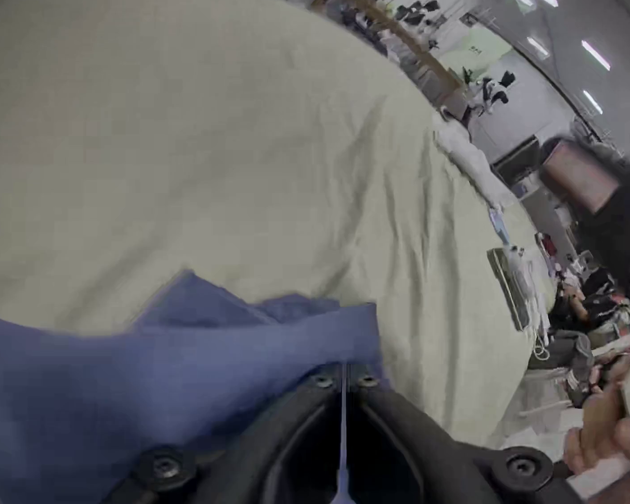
The z-distance from the camera to point x=373, y=38 is 312.3 cm.
Looking through the camera, point x=290, y=137 is about 22.9 cm away.
When point x=517, y=137 and point x=460, y=272 are compared by distance to the camera, the closer is point x=460, y=272.
Point x=233, y=126 sits 19.5 cm from the camera.
Point x=459, y=241 has a depth from the camera of 33.4 cm.
The estimated distance from point x=249, y=156 to point x=517, y=137 is 519.4 cm.
The range from the camera to point x=249, y=156 is 19.1 cm.
